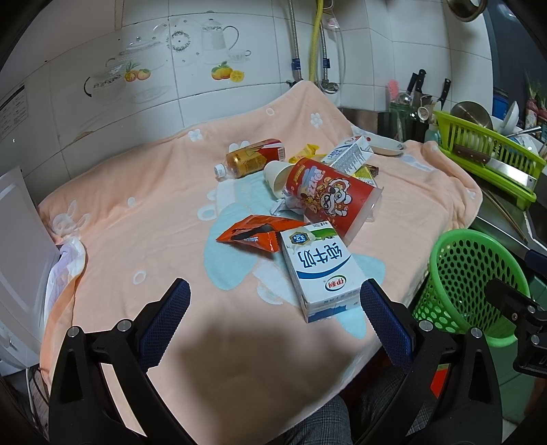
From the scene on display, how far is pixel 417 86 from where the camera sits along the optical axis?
23.99 inches

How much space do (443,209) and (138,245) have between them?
1.898 ft

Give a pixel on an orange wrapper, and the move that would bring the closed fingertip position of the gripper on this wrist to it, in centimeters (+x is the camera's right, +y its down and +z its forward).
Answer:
[259, 233], offset (-1.9, -2.0, 12.6)

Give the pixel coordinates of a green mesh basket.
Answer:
(471, 277)

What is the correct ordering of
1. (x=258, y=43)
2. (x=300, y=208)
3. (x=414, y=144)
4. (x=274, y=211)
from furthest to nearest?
1. (x=414, y=144)
2. (x=258, y=43)
3. (x=274, y=211)
4. (x=300, y=208)

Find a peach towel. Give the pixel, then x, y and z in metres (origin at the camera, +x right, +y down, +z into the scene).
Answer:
[143,212], at (-0.293, -0.018, 0.406)

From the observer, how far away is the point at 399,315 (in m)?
0.07

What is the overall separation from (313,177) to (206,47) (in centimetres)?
46.9

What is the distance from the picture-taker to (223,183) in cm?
48.2

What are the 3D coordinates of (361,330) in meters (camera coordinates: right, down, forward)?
(0.087, 0.110, 0.179)

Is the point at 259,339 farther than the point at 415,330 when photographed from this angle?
Yes

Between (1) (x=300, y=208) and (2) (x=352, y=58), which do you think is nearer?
(1) (x=300, y=208)

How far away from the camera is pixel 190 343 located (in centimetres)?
17.9

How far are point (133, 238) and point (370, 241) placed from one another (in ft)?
1.34

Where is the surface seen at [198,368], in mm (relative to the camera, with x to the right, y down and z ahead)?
(-74, 141, 156)

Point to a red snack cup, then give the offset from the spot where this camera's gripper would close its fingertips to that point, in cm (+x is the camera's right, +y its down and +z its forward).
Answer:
(333, 196), offset (6.9, -6.3, 11.2)

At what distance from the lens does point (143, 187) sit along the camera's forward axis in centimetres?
42.3

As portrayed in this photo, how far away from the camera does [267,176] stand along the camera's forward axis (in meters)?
0.40

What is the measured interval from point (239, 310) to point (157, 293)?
11.7 cm

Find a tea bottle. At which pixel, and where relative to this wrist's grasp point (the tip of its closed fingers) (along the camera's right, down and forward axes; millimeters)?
[253,157], offset (-51, -181, 346)

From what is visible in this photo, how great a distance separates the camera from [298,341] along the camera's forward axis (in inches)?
7.05

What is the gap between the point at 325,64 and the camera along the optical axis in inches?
22.80
